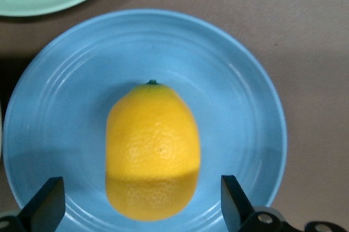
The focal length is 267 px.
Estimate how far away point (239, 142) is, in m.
0.201
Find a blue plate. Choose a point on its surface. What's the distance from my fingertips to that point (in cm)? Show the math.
Where the fingertips would meet: at (143, 180), depth ≈ 16.4 cm
Blue plate: at (241, 125), depth ≈ 19.8 cm
Forward = object depth − fingertip depth = 19.8 − 16.4 = 3.4 cm
Right of the fingertips ≈ 7.1 cm
Down from the fingertips ≈ -2.9 cm
Total distance = √(forward² + right² + down²) = √(3.4² + 7.1² + (-2.9)²) = 8.4 cm
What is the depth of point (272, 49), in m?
0.198
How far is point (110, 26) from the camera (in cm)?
17.9
